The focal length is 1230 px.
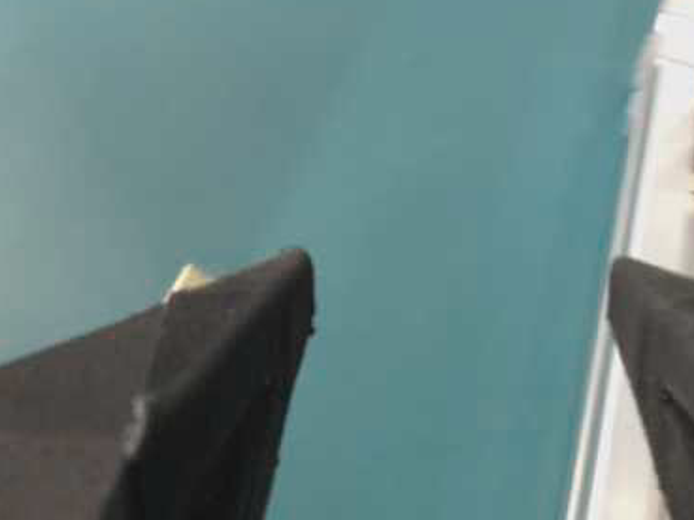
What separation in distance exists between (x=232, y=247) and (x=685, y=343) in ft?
0.528

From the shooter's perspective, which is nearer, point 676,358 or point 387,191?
point 676,358

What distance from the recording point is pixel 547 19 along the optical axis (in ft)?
1.064

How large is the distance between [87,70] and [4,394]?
206mm

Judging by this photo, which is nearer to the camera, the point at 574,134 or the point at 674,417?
the point at 674,417

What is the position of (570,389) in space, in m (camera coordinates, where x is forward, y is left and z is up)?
(0.258, -0.047, -0.027)

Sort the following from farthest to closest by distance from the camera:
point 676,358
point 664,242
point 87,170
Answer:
point 87,170, point 664,242, point 676,358

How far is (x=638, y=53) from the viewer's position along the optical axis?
12.60 inches

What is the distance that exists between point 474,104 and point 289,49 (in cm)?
4.8

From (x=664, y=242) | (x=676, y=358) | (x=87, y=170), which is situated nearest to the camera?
(x=676, y=358)

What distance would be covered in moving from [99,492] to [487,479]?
16.8cm

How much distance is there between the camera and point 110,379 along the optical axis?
4.13 inches

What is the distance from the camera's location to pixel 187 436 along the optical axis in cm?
10.2

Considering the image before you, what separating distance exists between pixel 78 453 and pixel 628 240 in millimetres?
185

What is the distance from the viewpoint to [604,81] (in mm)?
313

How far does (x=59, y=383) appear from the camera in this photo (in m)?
0.104

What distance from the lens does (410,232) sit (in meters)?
0.278

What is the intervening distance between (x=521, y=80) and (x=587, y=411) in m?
0.099

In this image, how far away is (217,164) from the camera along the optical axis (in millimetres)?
284

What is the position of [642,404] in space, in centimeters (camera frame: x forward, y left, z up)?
(14.3, -3.5, -1.7)

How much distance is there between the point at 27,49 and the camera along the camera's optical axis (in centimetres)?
29.9

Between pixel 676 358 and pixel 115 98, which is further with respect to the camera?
pixel 115 98

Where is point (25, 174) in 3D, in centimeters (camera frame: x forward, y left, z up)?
(27.7, 7.1, 1.9)
